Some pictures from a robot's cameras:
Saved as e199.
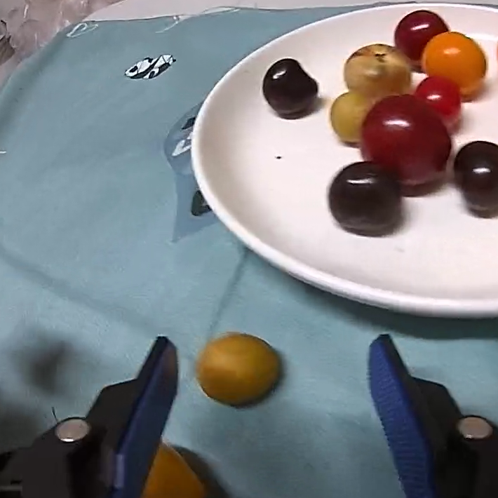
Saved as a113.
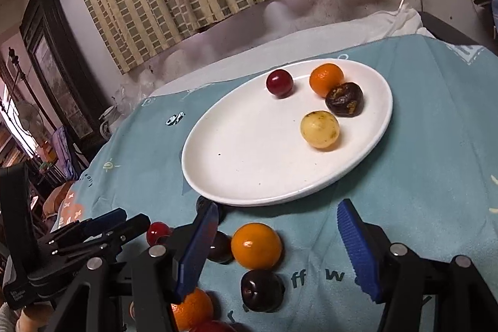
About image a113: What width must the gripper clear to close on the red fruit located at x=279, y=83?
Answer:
Roughly 43 millimeters
